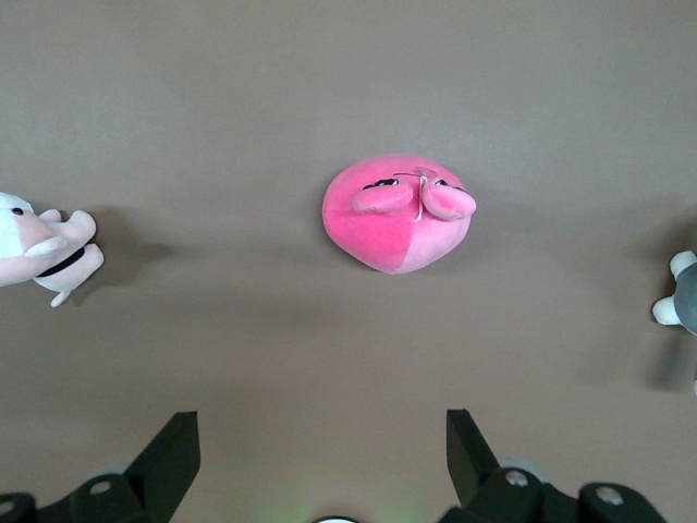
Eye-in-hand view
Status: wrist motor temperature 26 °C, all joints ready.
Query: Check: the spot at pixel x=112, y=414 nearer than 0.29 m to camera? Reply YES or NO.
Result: NO.
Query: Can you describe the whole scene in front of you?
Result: A rounded pink toy with a face sits on a plain, smooth surface. A pale soft toy with a dark band is partly in view on the left, and part of a grey and white object shows at the right edge. My dark gripper fingers are visible along the bottom.
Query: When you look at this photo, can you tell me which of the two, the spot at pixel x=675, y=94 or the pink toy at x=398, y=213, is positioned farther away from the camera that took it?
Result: The spot at pixel x=675, y=94.
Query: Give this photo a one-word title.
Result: Toys
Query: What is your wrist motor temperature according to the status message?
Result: 26 °C
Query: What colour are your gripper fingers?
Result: My gripper fingers are black.
